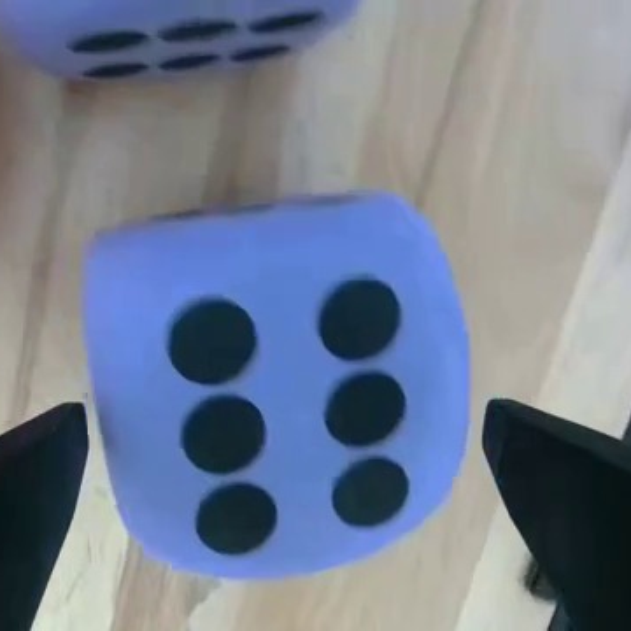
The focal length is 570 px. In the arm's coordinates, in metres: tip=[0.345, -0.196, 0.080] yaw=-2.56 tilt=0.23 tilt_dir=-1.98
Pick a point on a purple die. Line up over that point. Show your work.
Purple die: pixel (270, 379)
Where the gripper would land: (285, 420)
Error right in the picture ≈ -0.005 m
Error up in the picture ≈ 0.011 m
Picture right, in the arm's axes = (cos(yaw), sin(yaw)) = (cos(-2.56), sin(-2.56)) = (-0.836, -0.549)
Picture up, in the arm's axes = (-sin(yaw), cos(yaw)) = (0.549, -0.836)
Move = error right × picture right + error up × picture up = -0.005 × (-0.836, -0.549) + 0.011 × (0.549, -0.836) = (0.010, -0.006) m
Goal = tip + move = (0.345, -0.196) + (0.010, -0.006) = (0.355, -0.202) m
Length of the move = √(0.010² + (-0.006)²) = 0.012 m
Already lined up (within 0.02 m)? 0.012 < 0.02, so yes
